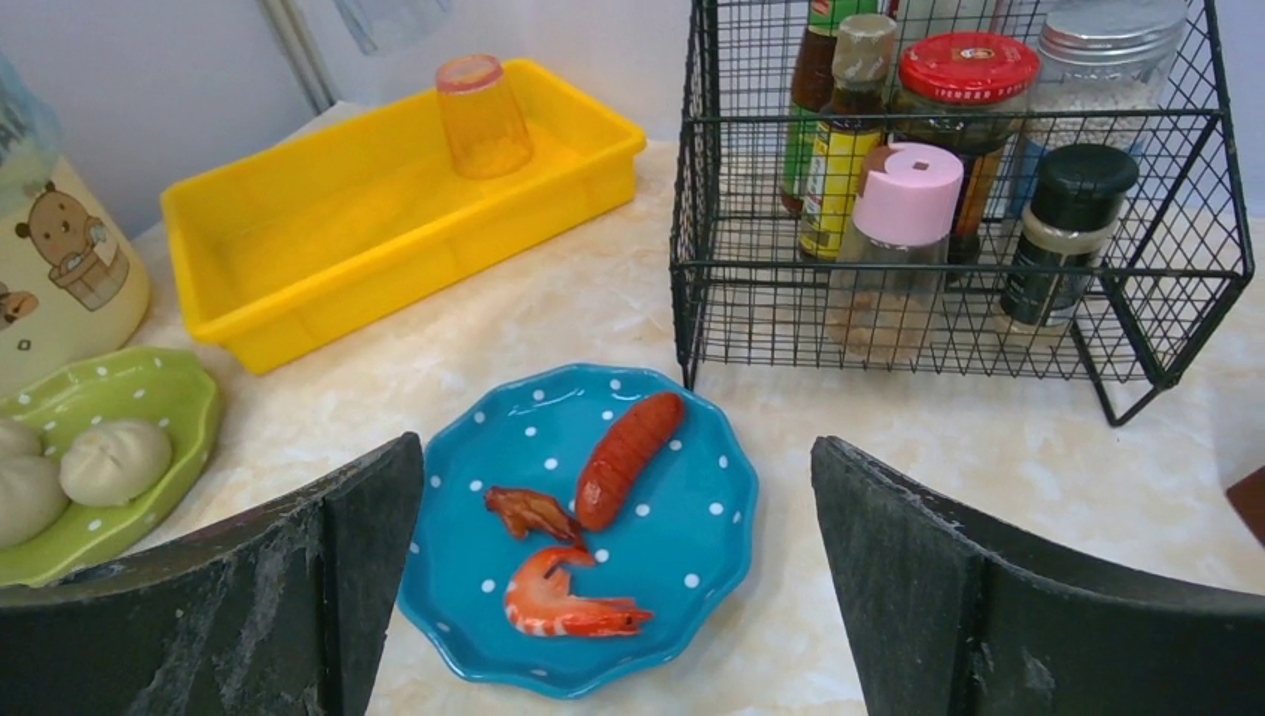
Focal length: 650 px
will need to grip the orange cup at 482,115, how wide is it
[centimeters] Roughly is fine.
7 centimeters

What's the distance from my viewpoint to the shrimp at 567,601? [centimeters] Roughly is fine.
31 centimeters

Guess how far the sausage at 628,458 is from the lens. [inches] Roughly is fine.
14 inches

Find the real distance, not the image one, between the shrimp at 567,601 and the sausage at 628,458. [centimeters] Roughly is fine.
8 centimeters

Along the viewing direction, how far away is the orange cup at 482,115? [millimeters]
596 millimeters

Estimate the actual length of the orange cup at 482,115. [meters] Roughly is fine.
0.11 meters

